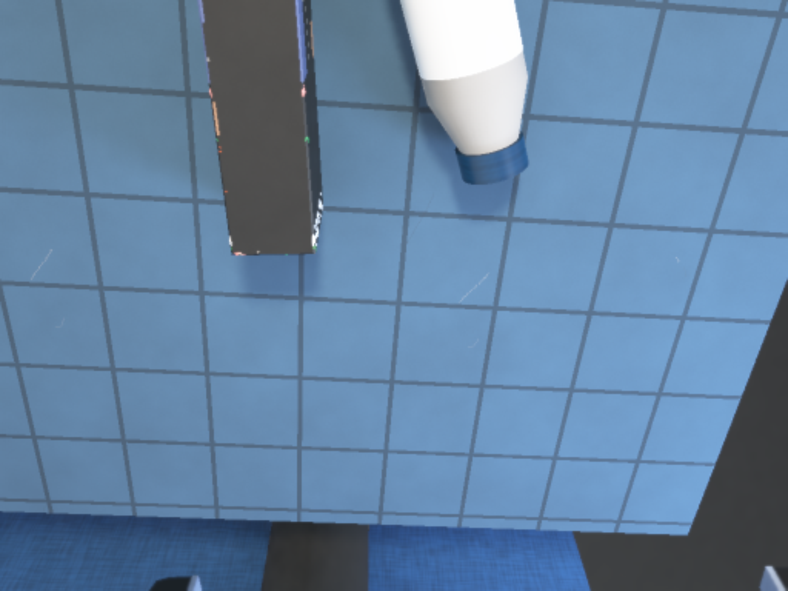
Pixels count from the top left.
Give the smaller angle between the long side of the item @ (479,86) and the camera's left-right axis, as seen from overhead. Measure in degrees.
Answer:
74°.
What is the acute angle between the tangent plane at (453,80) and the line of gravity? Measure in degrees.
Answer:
63°.
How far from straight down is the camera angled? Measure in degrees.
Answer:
30°.
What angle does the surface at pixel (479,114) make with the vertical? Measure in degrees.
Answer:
69°.
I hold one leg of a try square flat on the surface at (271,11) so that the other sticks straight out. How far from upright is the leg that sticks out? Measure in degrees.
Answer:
0°.
